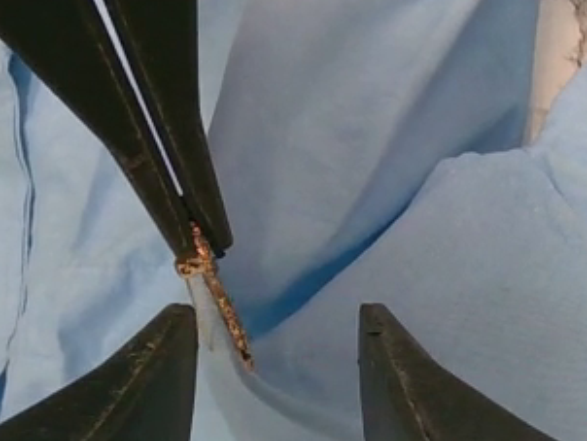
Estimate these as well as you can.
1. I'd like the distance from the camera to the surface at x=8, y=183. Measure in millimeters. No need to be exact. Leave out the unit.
387
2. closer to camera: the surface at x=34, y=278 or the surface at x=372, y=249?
surface at x=372, y=249
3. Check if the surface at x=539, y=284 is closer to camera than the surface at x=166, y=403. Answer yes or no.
No
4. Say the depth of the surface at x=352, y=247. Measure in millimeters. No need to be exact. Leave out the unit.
214
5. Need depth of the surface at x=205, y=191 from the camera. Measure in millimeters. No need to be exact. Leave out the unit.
155
